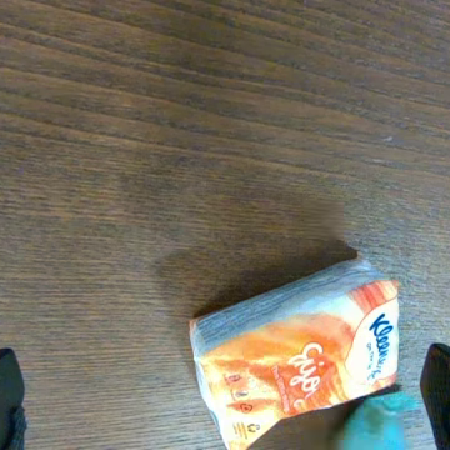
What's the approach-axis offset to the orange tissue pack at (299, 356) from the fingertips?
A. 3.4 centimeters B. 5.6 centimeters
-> A.
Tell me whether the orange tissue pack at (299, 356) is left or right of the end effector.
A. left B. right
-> B.
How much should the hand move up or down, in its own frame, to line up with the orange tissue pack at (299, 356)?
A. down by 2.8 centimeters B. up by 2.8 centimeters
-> A.
